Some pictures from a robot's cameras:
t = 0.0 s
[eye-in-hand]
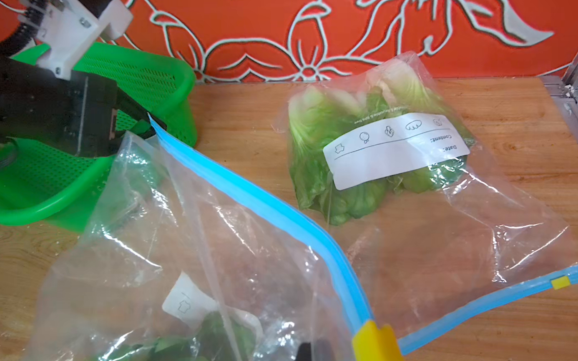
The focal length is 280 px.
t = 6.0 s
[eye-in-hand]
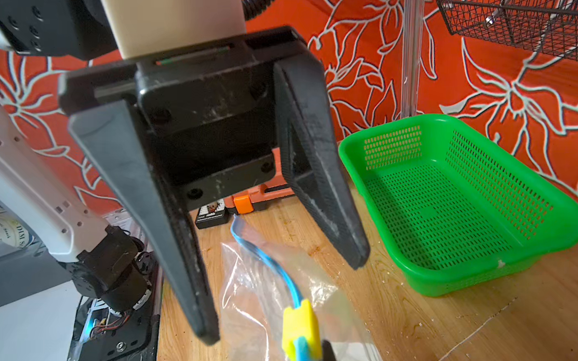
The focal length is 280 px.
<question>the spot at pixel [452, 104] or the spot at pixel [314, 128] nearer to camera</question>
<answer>spot at pixel [314, 128]</answer>
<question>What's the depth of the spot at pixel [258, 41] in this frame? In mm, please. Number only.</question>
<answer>145</answer>
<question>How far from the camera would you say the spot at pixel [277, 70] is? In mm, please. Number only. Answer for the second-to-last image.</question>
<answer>567</answer>
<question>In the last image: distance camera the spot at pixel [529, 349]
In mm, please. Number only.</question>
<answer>312</answer>
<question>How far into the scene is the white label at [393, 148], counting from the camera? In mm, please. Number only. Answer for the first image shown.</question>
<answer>279</answer>
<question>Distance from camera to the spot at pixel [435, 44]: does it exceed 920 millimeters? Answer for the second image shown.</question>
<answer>no</answer>
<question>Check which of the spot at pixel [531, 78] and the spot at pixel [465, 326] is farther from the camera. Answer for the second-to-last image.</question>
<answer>spot at pixel [531, 78]</answer>
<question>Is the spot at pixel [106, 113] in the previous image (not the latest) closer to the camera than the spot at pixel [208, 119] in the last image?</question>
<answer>no</answer>
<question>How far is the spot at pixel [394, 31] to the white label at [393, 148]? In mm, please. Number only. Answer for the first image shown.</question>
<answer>306</answer>
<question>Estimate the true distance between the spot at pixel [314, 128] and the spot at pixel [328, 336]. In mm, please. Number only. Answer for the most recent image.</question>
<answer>175</answer>
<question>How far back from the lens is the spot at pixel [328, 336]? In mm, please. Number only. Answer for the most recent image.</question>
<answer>223</answer>
